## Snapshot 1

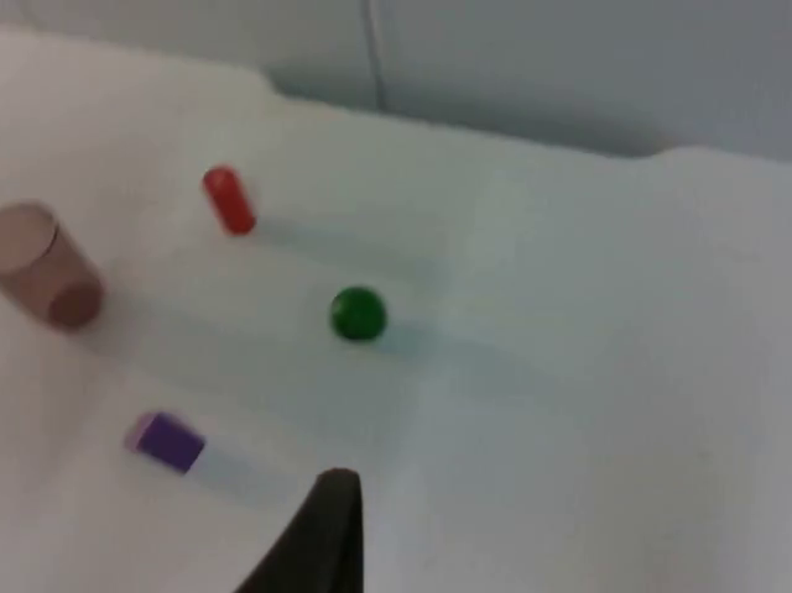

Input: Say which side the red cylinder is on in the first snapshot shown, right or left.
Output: left
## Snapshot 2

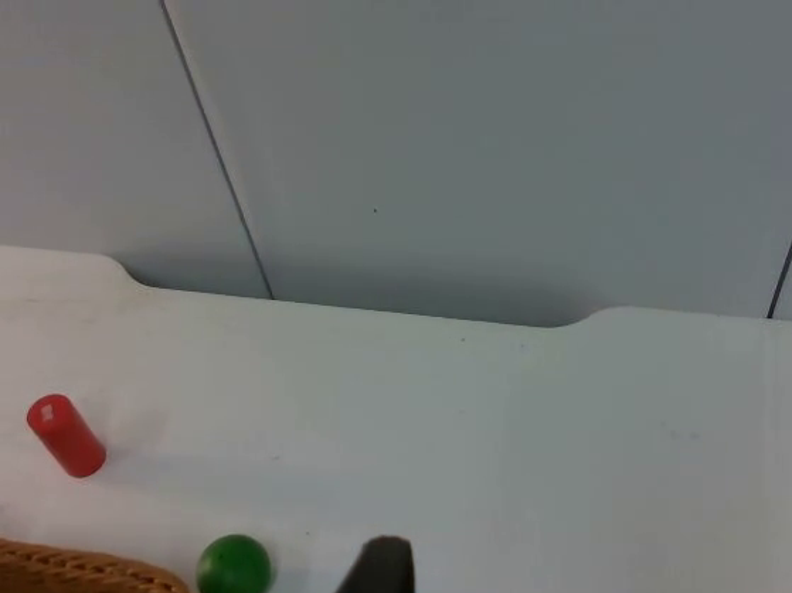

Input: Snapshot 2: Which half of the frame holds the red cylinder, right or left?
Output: left
